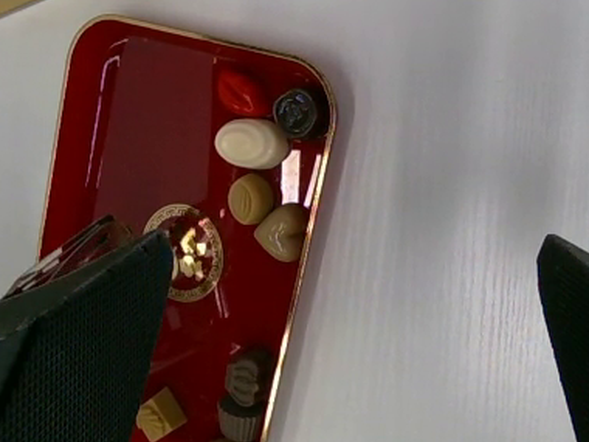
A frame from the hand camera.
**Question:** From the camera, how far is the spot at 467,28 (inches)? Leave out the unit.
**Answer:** 10.5

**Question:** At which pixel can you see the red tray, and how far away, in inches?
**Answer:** 127,145, 14.1 inches

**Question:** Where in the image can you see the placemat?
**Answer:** no placemat in view

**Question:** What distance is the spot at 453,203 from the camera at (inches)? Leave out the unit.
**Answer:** 11.1

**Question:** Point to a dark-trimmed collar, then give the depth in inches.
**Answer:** not in frame

